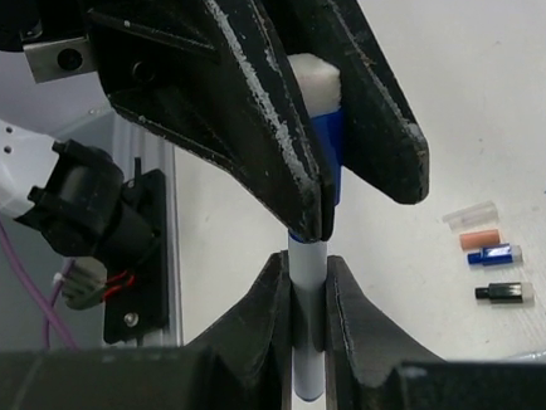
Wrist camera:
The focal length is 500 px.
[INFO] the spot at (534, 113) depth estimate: 17 inches
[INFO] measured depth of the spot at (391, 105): 3 inches
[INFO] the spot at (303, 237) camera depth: 3 inches
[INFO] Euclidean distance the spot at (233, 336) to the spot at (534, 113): 17 inches
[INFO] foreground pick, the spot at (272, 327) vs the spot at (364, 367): The spot at (364, 367)
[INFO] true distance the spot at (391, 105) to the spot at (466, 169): 15 inches
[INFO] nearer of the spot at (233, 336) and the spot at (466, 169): The spot at (233, 336)
